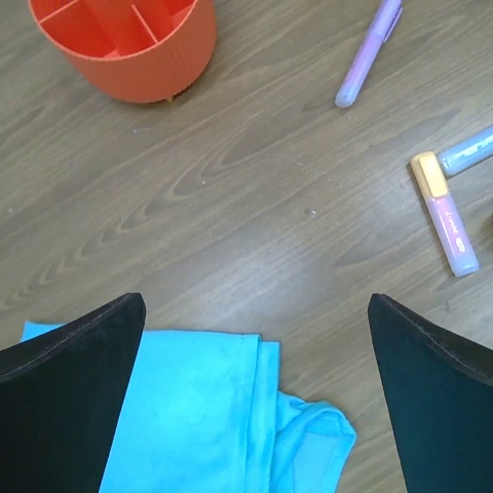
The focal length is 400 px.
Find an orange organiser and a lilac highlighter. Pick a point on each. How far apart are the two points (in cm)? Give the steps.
Orange organiser: pixel (156, 61), depth ≈ 33.5 cm
Lilac highlighter: pixel (425, 164), depth ≈ 36.5 cm
Offset across the image ≈ 25.0 cm
Depth offset = 36.5 - 33.5 = 3.0 cm
Distance = √(offset across the image² + depth offset²) = √(25.0² + 3.0²) = 25.2 cm
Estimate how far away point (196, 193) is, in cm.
40.2
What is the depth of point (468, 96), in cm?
38.5
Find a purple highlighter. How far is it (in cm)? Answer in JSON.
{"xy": [386, 17], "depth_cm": 38.3}
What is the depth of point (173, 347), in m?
0.373
